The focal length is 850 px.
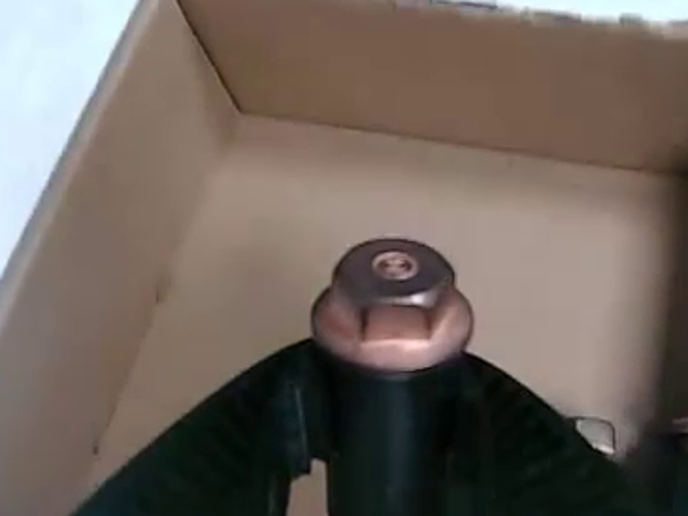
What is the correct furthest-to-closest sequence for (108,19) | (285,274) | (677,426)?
(108,19) → (285,274) → (677,426)

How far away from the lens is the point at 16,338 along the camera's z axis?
0.176 meters

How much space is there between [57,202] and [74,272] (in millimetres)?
17

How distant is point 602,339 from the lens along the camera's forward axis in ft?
0.624

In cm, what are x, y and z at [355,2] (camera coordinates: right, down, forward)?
(0.3, -5.6, 18.6)

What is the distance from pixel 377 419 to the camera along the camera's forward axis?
0.124m

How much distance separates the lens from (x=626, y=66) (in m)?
0.176

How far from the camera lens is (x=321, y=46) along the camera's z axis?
0.203m

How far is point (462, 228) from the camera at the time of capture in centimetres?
21.0

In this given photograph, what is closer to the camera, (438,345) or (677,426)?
(438,345)

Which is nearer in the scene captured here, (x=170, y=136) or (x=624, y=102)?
(x=624, y=102)

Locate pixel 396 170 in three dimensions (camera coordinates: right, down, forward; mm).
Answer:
(14, -23, 221)

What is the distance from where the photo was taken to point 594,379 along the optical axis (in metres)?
0.186

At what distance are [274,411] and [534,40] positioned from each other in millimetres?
104

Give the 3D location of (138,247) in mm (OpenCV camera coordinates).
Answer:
(-50, -3, 213)

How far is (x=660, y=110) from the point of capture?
0.605 ft

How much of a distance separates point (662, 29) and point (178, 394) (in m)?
0.136

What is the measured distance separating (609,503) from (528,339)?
0.100m

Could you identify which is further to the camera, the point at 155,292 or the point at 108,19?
the point at 108,19

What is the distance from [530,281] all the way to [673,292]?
0.108ft

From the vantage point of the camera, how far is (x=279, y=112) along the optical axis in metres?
0.233

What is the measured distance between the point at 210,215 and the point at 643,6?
0.435 ft

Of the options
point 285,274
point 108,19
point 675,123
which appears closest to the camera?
point 675,123
